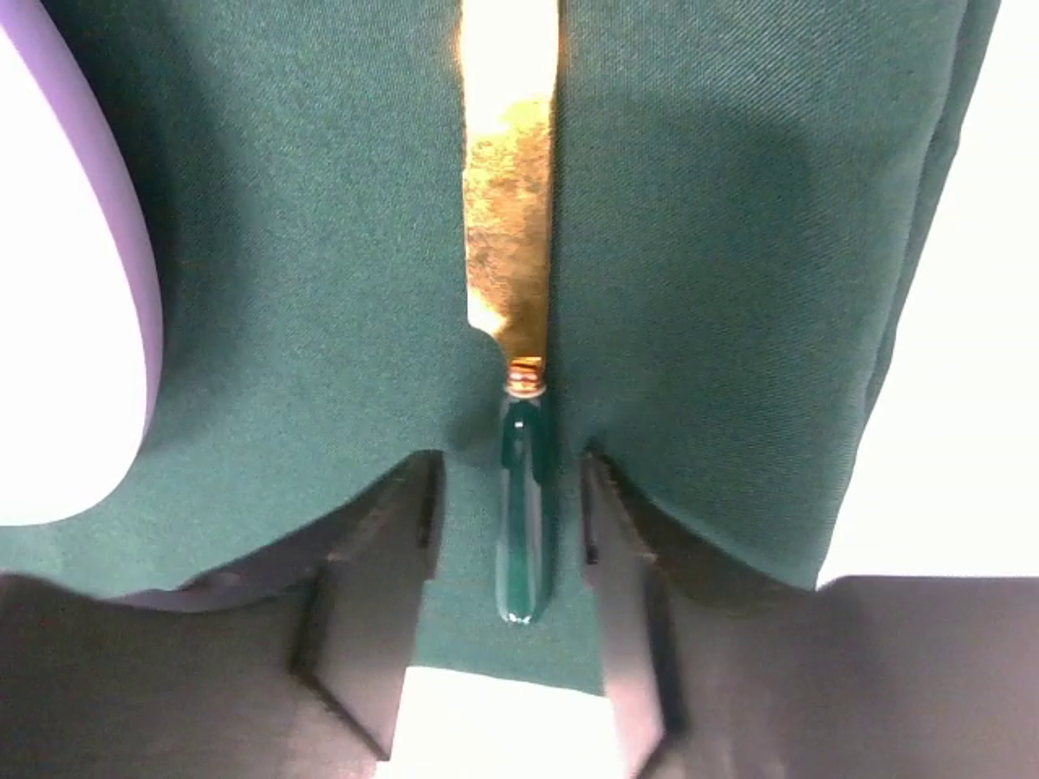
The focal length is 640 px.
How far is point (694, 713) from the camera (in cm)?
6.2
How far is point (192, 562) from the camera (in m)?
0.217
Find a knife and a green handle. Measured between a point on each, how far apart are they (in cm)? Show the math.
Knife: at (510, 36), depth ~ 9.9 cm
Green handle: at (525, 437), depth ~ 13.8 cm
Offset across the image ~ 6.6 cm
Depth offset = 13.8 - 9.9 = 3.9 cm
Distance = sqrt(offset across the image**2 + depth offset**2) = sqrt(6.6**2 + 3.9**2) = 7.7 cm
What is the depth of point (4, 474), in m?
0.181
